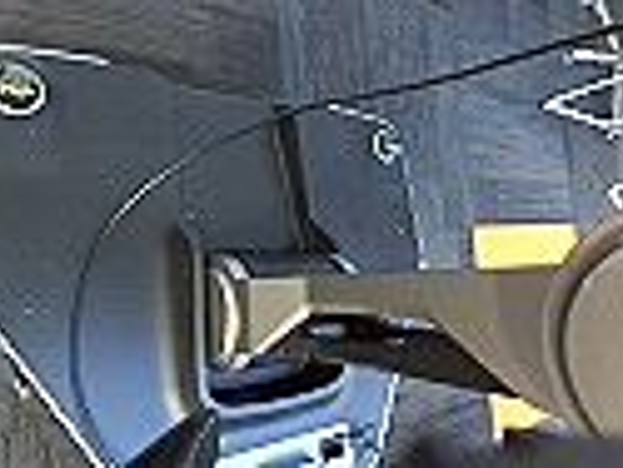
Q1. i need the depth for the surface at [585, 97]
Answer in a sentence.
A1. The surface at [585, 97] sits about 194cm away.

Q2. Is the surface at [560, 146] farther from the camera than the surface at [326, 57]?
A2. yes

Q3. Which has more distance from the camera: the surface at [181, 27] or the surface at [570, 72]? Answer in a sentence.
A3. It's the surface at [570, 72].

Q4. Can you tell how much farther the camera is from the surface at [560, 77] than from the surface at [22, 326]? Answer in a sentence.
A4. My estimate is 144cm.

